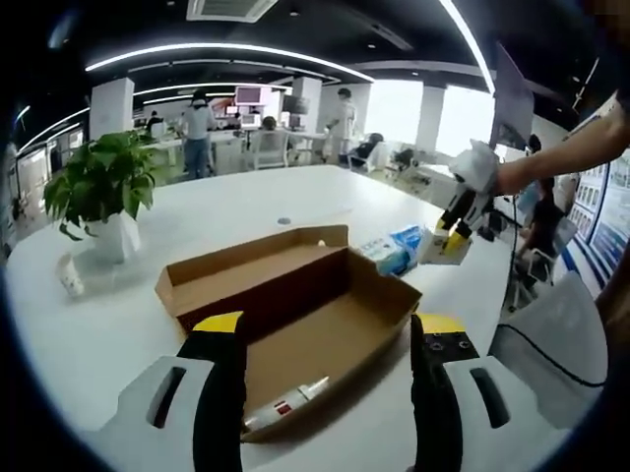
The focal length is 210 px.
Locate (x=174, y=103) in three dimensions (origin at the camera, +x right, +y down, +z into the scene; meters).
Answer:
(-4.524, -3.812, 4.275)

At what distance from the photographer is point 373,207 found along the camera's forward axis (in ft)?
2.521

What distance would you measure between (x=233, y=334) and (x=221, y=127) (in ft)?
19.775

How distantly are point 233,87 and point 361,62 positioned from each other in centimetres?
401.4

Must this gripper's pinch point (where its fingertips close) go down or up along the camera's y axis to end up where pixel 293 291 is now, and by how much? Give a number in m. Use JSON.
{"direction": "down", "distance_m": 0.042}

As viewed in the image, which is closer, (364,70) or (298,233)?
(298,233)

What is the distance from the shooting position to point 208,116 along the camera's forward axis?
2.067 metres

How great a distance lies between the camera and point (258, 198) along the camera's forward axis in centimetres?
72.9

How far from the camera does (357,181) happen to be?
3.543 ft

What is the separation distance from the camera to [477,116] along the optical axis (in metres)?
3.206

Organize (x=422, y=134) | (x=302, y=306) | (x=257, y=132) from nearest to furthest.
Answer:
(x=302, y=306) < (x=257, y=132) < (x=422, y=134)

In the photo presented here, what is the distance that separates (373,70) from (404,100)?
126.9cm

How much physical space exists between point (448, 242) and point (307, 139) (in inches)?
153.22

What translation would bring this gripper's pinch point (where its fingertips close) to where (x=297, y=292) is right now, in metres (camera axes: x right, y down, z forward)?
(-0.037, 0.045, 0.181)

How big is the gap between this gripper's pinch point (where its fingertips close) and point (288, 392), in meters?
0.153

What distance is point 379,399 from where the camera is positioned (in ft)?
0.651

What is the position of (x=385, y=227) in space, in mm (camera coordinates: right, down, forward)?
(192, -5, 633)

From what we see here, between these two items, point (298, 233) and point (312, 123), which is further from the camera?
point (312, 123)

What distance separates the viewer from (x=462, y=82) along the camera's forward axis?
10.042 ft

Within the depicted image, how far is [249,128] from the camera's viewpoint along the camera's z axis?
9.847 ft

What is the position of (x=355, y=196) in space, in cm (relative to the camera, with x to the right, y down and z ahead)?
(13.4, -13.7, 85.7)

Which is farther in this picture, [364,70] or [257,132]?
[364,70]

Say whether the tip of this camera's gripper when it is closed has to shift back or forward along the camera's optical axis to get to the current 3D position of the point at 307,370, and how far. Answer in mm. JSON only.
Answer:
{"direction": "forward", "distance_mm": 108}

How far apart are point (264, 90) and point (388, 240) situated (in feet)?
11.446

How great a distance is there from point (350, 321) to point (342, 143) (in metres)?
3.695

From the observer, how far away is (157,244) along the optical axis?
411 mm

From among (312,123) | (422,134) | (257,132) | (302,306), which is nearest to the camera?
(302,306)
